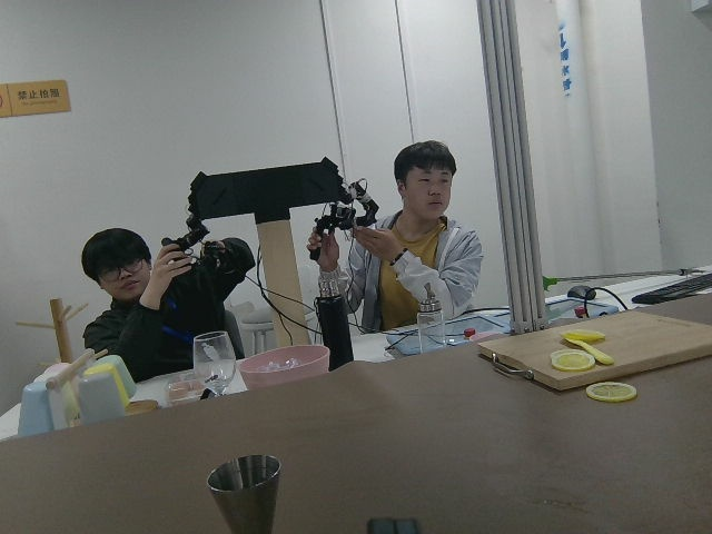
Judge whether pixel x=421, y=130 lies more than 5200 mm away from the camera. nope
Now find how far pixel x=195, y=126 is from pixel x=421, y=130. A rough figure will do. 122 cm
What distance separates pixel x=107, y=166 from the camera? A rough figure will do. 255 cm
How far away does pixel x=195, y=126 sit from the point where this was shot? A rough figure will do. 264 cm
